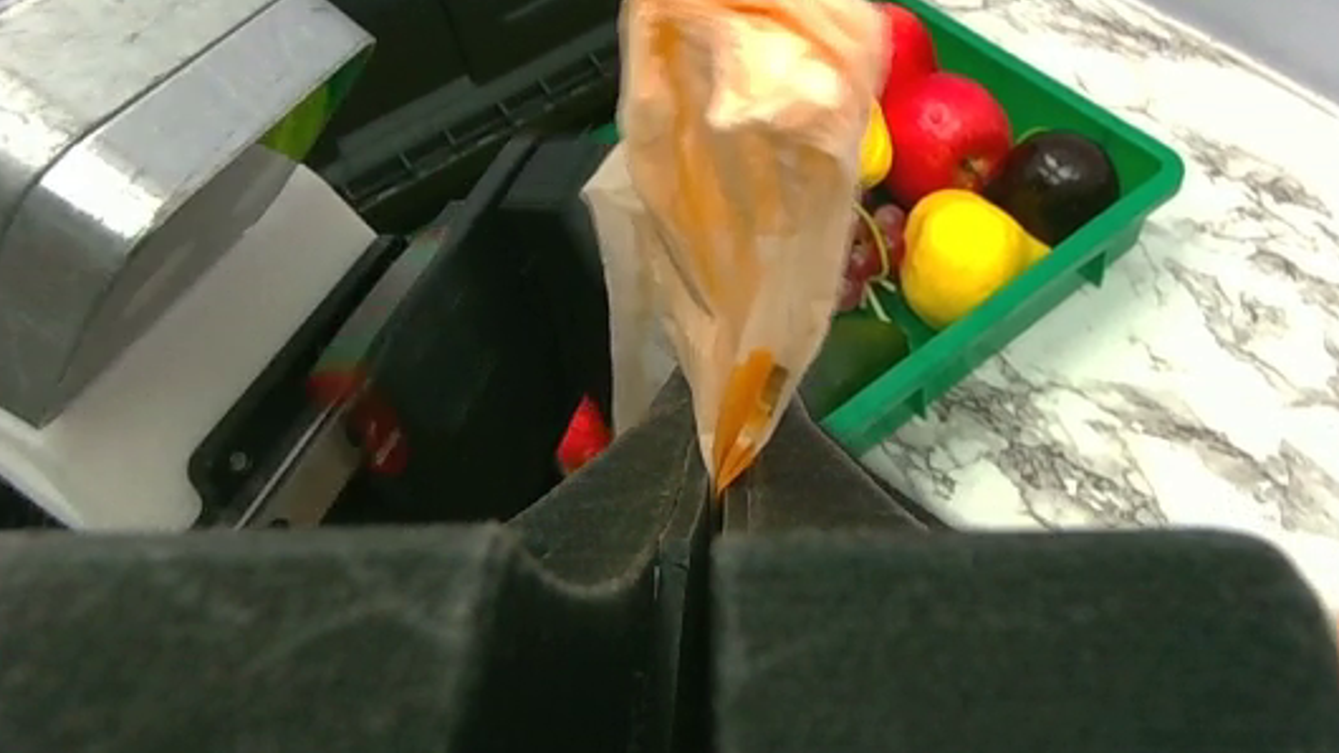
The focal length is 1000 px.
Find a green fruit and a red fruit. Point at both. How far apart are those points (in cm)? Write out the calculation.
Green fruit: at (867, 344), depth ≈ 46.7 cm
Red fruit: at (948, 122), depth ≈ 53.1 cm
Offset in the image plane ≈ 12.2 cm
Depth offset = 53.1 − 46.7 = 6.4 cm
Straight-line distance = √(offset in the image plane² + depth offset²) = √(12.2² + 6.4²) = 13.8 cm
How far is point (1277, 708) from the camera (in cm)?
3.0
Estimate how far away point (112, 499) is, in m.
0.137
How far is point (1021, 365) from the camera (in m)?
0.509
